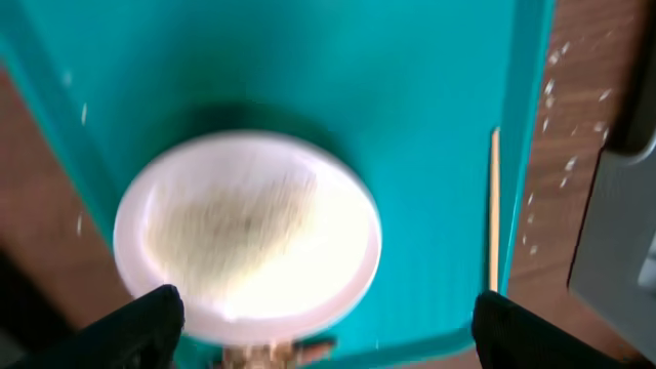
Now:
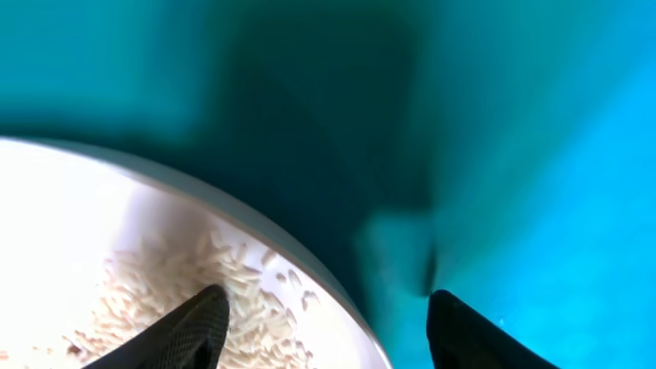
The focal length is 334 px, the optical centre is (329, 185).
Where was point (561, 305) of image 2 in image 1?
[435, 213]
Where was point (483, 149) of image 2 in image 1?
[408, 149]
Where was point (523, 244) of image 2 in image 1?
[421, 186]
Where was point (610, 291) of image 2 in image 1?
[453, 207]
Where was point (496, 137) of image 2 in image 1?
[413, 145]
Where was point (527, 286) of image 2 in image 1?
[423, 204]
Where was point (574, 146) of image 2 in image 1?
[438, 150]
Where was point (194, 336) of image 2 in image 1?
on the gripper
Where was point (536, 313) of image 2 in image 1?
[427, 216]
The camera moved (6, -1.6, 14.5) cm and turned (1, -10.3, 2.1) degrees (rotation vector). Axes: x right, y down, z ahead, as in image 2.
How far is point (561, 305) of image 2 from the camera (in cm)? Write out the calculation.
Same point in image 1: (435, 213)
Lens distortion: small
With the camera's turn undone = (435, 213) rotated by (-1, 10.3, -2.1) degrees = (507, 216)
Shift in y = 216 - 305 = -89 px
Pixels from centre = 216 - 185 = 31 px
Depth = (focal length · move down - pixels from centre · move ahead) / shift = (334 · (-1.6) - 31 · 14.5) / (-89) = (-534.4 - 449.5) / (-89) = -983.9 / (-89) = 11.1 cm
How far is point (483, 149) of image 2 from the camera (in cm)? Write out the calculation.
Same point in image 1: (408, 149)
Lens distortion: small
With the camera's turn undone = (408, 149) rotated by (-1, 10.3, -2.1) degrees = (473, 149)
Shift in x = 473 - 483 = -10 px
Pixels from centre = 473 - 329 = 144 px
Depth = (focal length · move right - pixels from centre · move ahead) / shift = (334 · 6 - 144 · 14.5) / (-10) = (2004 - 2088) / (-10) = -84 / (-10) = 8.4 cm
